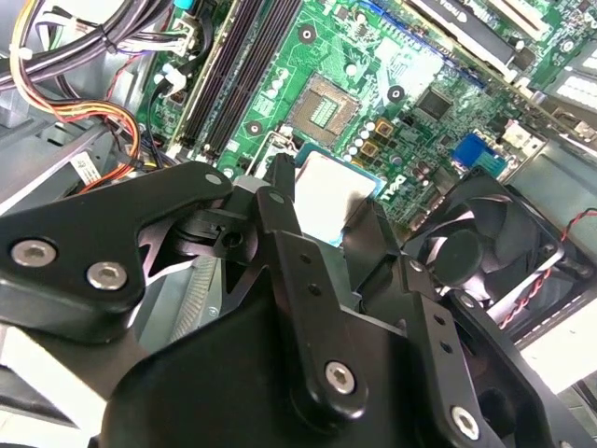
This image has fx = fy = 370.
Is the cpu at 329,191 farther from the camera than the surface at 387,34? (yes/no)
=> No
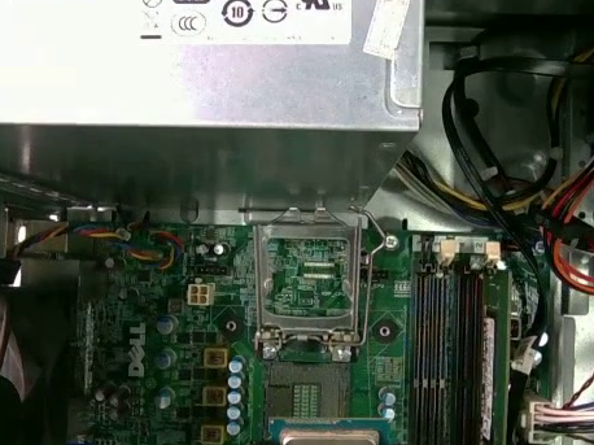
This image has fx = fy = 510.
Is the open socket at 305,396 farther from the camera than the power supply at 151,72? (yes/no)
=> Yes
